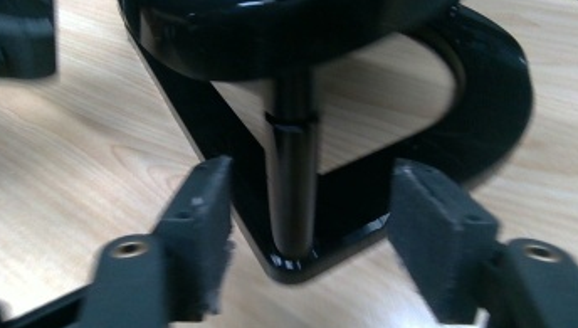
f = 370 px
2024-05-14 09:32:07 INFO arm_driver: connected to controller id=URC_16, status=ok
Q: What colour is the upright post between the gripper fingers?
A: Black.
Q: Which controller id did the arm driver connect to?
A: URC_16
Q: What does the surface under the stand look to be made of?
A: It looks like light wood or a wood-grain laminate.
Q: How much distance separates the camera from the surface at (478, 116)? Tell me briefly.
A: 20.3 centimeters.
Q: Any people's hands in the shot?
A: No, none visible.
